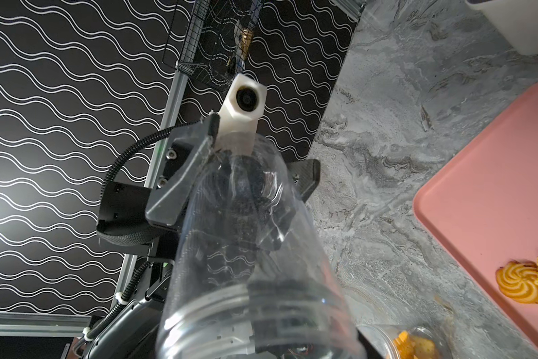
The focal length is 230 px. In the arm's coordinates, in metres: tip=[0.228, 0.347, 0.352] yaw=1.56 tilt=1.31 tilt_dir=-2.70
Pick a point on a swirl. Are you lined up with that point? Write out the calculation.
Swirl: pixel (516, 277)
Where the gripper would land if lowered straight down: (536, 354)
Error right in the image ≈ 0.021 m, after correcting for the viewing angle (in raw pixels, the point is left of the landing spot)
Error up in the image ≈ 0.066 m
Image right, in the arm's axes = (cos(yaw), sin(yaw)) = (cos(1.56), sin(1.56)) = (0.011, 1.000)
Image up, in the arm's axes = (-sin(yaw), cos(yaw)) = (-1.000, 0.011)
Move = error right × image right + error up × image up = 0.021 × (0.011, 1.000) + 0.066 × (-1.000, 0.011) = (-0.066, 0.022) m
New position = tip + move = (0.228, 0.347) + (-0.066, 0.022) = (0.162, 0.369) m
Distance to move = √((-0.066)² + 0.022²) = 0.070 m
Lined up (within 0.02 m)? 0.070 ≥ 0.02, so no
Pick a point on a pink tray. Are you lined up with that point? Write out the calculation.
Pink tray: pixel (505, 206)
Where the gripper would land if lowered straight down: (536, 354)
Error right in the image ≈ 0.045 m, after correcting for the viewing angle (in raw pixels, the point is left of the landing spot)
Error up in the image ≈ 0.143 m
Image right, in the arm's axes = (cos(yaw), sin(yaw)) = (cos(1.56), sin(1.56)) = (0.011, 1.000)
Image up, in the arm's axes = (-sin(yaw), cos(yaw)) = (-1.000, 0.011)
Move = error right × image right + error up × image up = 0.045 × (0.011, 1.000) + 0.143 × (-1.000, 0.011) = (-0.143, 0.047) m
New position = tip + move = (0.228, 0.347) + (-0.143, 0.047) = (0.085, 0.394) m
Distance to move = √((-0.143)² + 0.047²) = 0.151 m
Lined up (within 0.02 m)? 0.151 ≥ 0.02, so no
